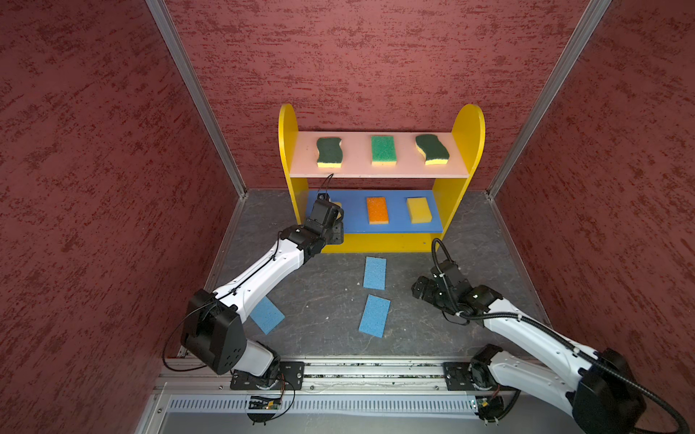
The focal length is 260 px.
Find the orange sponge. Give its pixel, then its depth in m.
(377, 208), 0.959 m
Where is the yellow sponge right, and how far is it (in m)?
(420, 212), 0.941 m
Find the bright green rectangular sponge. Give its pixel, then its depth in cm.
(383, 153), 73.2 cm
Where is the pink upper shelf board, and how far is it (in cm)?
(356, 147), 77.7 cm
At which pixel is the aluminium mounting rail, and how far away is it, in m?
(173, 376), 0.778 m
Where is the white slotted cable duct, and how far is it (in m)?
(176, 403), 0.725 m
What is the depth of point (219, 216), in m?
1.104
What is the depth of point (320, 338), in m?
0.831
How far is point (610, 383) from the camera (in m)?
0.403
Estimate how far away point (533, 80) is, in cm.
87.8
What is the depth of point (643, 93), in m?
0.613
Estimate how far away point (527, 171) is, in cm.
102.8
